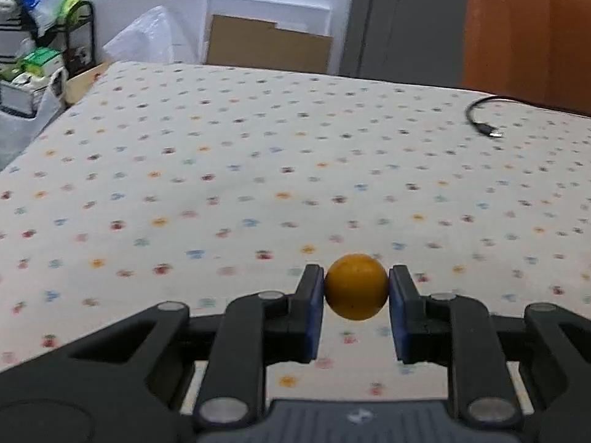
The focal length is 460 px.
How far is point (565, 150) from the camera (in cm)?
43.5
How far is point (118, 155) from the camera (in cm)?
29.7
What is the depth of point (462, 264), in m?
0.27
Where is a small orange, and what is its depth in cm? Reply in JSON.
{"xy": [355, 280], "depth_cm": 13.8}
